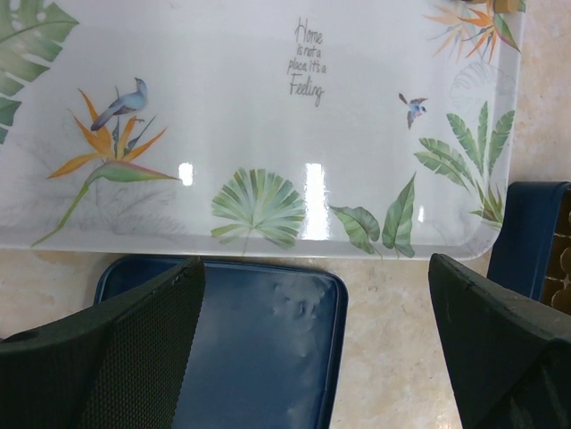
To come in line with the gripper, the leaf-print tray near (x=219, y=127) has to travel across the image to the right.
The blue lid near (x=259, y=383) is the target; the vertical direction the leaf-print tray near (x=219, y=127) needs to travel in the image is down.
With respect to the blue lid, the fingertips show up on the right side of the frame.
